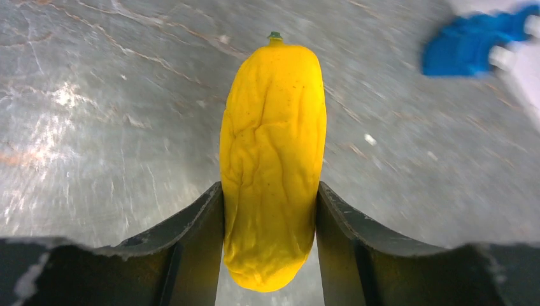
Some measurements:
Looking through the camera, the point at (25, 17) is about 14.1 cm away.
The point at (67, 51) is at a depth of 15.1 cm.
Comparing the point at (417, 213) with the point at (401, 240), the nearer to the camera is the point at (401, 240).
